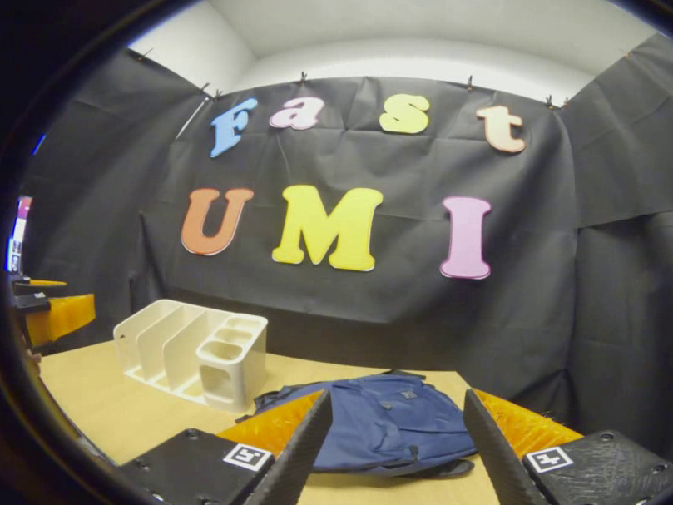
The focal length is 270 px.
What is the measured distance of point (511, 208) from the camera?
0.769m

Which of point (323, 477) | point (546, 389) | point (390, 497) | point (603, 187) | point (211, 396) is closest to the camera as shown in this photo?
point (390, 497)

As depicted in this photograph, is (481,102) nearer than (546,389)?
No

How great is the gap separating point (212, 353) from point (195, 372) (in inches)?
5.26

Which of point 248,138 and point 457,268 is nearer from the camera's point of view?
point 457,268

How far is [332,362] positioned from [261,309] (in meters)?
0.314

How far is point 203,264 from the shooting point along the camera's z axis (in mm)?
951

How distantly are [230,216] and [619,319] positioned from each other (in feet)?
4.367

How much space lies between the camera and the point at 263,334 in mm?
618

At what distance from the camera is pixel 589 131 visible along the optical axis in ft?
1.863

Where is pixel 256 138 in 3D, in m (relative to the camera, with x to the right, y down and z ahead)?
(-0.360, -0.554, 1.039)

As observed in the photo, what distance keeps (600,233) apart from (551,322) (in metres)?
0.378

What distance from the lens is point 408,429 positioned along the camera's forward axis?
0.299 meters

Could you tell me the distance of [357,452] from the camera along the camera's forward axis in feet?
0.782

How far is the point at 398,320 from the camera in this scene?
80.2 centimetres

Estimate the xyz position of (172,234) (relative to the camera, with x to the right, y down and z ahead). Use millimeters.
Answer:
(-665, -113, 950)

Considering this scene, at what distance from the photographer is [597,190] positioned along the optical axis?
554 millimetres

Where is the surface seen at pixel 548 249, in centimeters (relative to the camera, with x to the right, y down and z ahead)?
(68.4, -4.4, 70.3)

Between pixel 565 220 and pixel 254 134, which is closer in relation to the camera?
pixel 565 220

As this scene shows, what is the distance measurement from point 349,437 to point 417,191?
2.732 ft

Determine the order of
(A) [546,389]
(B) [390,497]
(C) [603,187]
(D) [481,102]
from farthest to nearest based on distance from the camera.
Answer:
(D) [481,102] → (A) [546,389] → (C) [603,187] → (B) [390,497]

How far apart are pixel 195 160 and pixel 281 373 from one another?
39.42 inches

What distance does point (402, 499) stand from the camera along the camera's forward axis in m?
0.205
